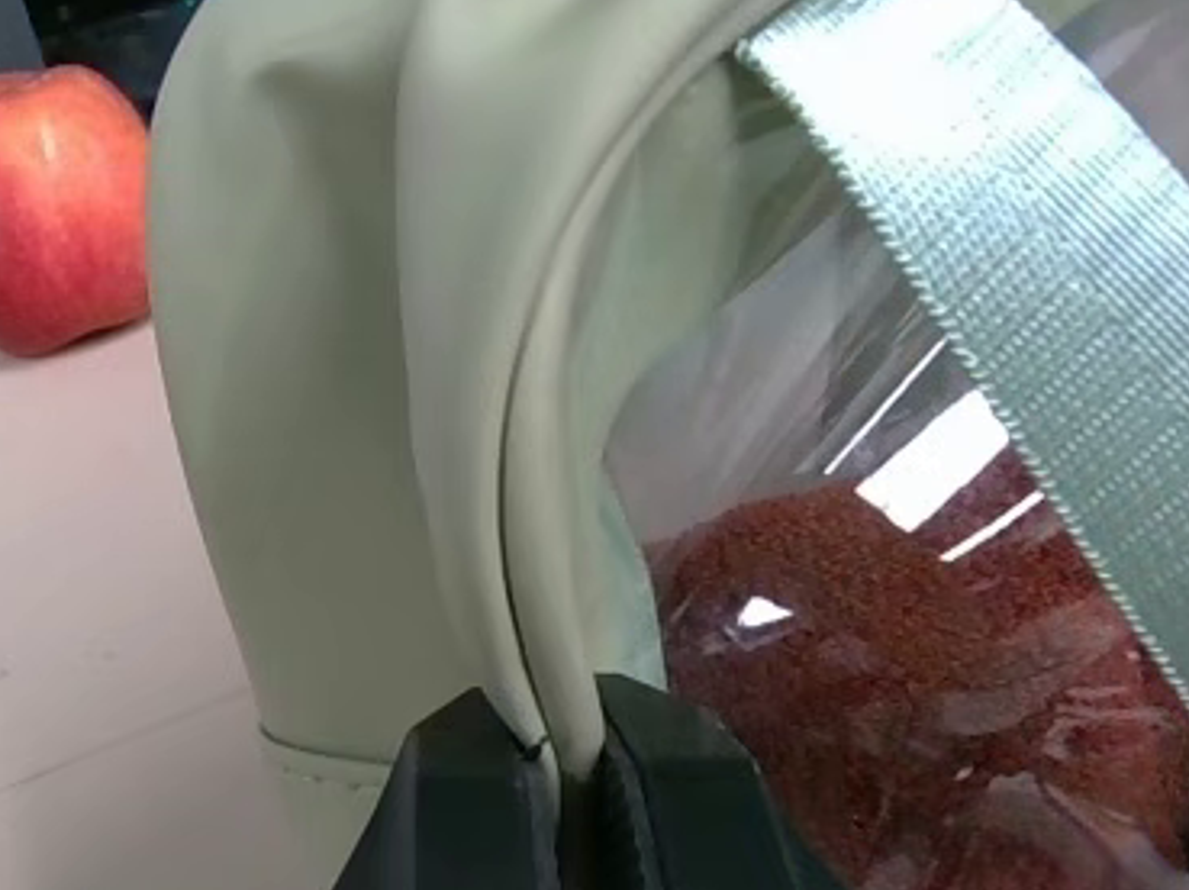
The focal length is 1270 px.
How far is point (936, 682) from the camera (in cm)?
15.5
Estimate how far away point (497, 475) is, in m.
0.084
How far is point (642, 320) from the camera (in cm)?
9.4
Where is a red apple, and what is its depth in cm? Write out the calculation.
Pixel: (24, 162)
Endpoints: (25, 72), (25, 353)
Span in pixels = 353 − 72 = 281 px
Real span ≈ 9.1 cm
Depth = focal length × real span ÷ span in pixels = 1270 × 9.1 ÷ 281 = 41.1 cm
